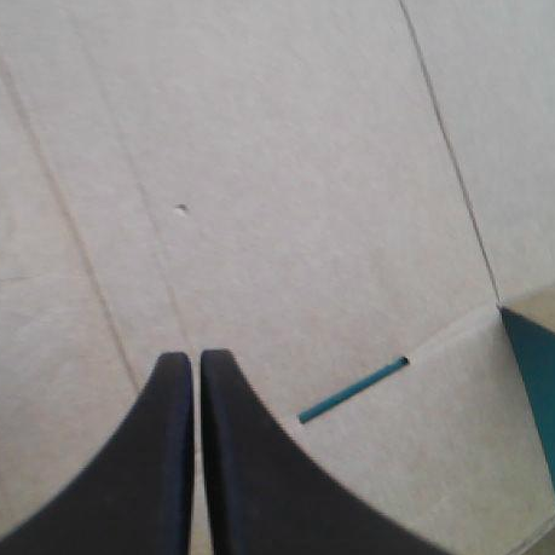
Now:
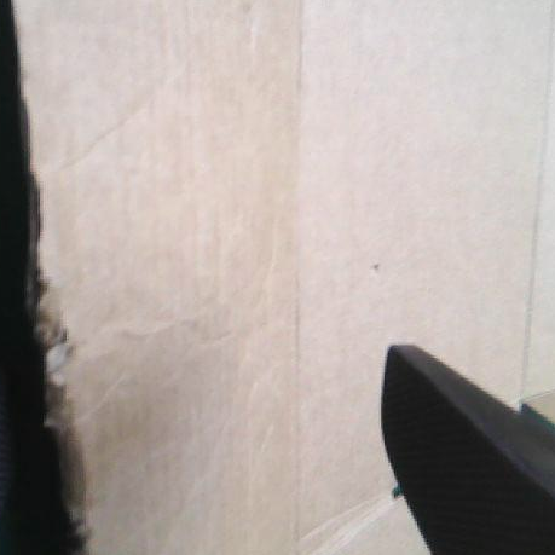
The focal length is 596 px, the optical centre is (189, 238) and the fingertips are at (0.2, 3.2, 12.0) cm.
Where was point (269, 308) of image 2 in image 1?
[25, 265]
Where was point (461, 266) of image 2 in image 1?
[317, 182]
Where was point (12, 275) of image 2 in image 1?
out of view
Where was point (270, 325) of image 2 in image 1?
[34, 278]
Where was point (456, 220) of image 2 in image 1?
[288, 139]
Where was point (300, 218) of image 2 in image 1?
[55, 182]
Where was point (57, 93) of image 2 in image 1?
out of view
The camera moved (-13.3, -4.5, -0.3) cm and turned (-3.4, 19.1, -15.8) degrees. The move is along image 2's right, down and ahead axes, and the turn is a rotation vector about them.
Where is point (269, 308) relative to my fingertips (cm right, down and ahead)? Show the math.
In image 1: (25, 265)
Lens distortion: small
Corrected for the turn = (25, 265) rotated by (3.4, -19.1, 15.8) degrees = (-214, 147)
Disparity in x = -214 - 269 = -483 px
Pixels from centre = -214 - 189 = -403 px
Depth = (focal length × move right - pixels from centre × move ahead) / disparity = (596 × (-13.3) - (-403) × (-0.3)) / (-483) = (-7926.8 - 120.9) / (-483) = -8047.7 / (-483) = 16.7 cm
Right of the camera = (x - centre x) × depth / focal length = (269 - 189) × 16.7 / 596 = 2.2 cm
Down from the camera = (y - centre y) × depth / focal length = (308 - 238) × 16.7 / 596 = 2.0 cm
Offset = (right, down, depth) - fingertips = (2.2, 2.0, 16.7) - (0.2, 3.2, 12.0) = (2.0, -1.2, 4.7) cm
Between the fingers? no
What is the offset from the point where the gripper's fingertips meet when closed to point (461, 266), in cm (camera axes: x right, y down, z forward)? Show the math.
In image 1: (317, 182)
Lens distortion: small
Corrected for the turn = (317, 182) rotated by (3.4, -19.1, 15.8) degrees = (134, 157)
Disparity in x = 134 - 461 = -327 px
Pixels from centre = 134 - 189 = -55 px
Depth = (focal length × move right - pixels from centre × move ahead) / disparity = (596 × (-13.3) - (-55) × (-0.3)) / (-327) = (-7926.8 - 16.5) / (-327) = -7943.3 / (-327) = 24.3 cm
Right of the camera = (x - centre x) × depth / focal length = (461 - 189) × 24.3 / 596 = 11.1 cm
Down from the camera = (y - centre y) × depth / focal length = (266 - 238) × 24.3 / 596 = 1.1 cm
Offset = (right, down, depth) - fingertips = (11.1, 1.1, 24.3) - (0.2, 3.2, 12.0) = (10.9, -2.1, 12.3) cm
Between the fingers? no
